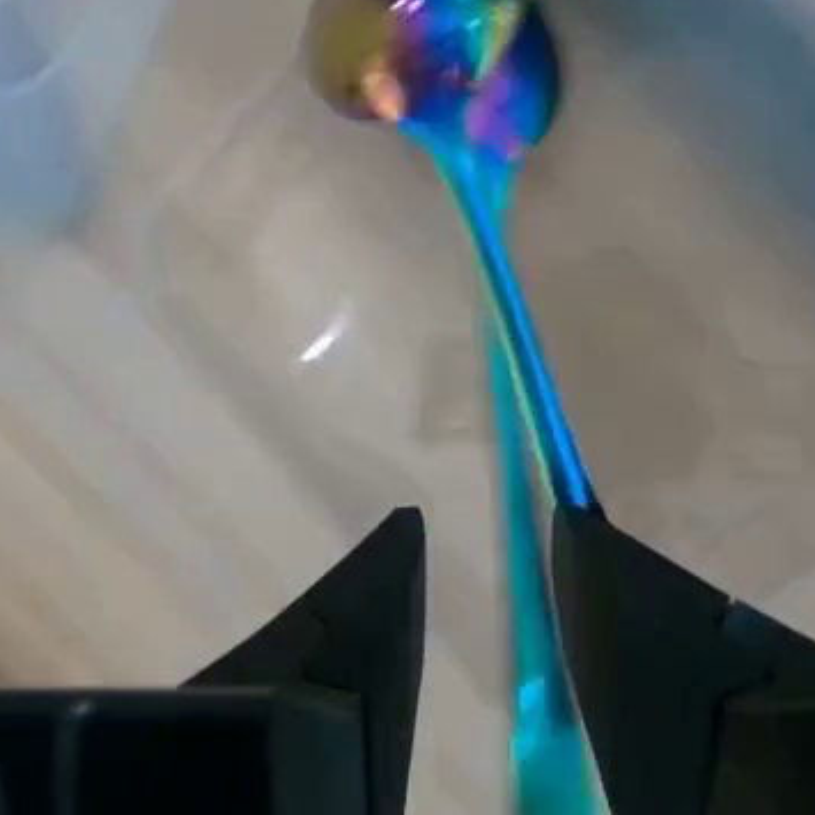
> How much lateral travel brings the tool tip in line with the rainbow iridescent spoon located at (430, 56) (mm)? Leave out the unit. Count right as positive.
-10
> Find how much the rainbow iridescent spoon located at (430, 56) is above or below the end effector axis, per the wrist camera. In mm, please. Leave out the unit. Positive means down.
-69
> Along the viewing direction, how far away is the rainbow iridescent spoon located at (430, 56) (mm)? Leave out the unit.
142
